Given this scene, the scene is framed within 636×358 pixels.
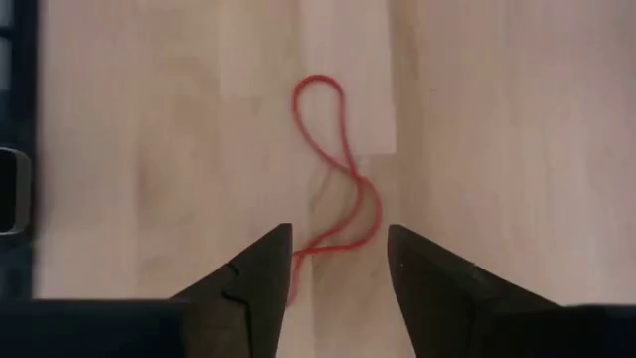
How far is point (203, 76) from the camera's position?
0.175m

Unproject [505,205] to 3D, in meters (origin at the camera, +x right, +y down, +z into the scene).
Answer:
(0.095, 0.012, 0.160)

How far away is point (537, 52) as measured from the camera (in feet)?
0.539

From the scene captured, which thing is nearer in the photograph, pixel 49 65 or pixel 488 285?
pixel 488 285

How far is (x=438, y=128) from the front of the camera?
165 millimetres

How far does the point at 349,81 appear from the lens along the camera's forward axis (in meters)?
0.169

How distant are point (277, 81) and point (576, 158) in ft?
0.515

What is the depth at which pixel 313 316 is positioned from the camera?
162mm

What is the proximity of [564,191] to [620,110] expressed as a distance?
1.95 inches

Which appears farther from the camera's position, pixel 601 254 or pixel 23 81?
pixel 23 81

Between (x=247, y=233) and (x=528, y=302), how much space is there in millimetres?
131

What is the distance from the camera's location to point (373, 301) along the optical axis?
16.0cm

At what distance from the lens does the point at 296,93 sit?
17.1 centimetres

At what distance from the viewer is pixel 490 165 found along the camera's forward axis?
16.2 centimetres

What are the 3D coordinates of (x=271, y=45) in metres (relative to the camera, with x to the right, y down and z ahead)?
(-0.023, -0.073, 0.173)

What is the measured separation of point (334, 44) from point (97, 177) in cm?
14.7

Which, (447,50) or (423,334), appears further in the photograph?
(447,50)

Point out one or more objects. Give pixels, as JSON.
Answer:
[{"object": "red rubber band", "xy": [360, 180]}]
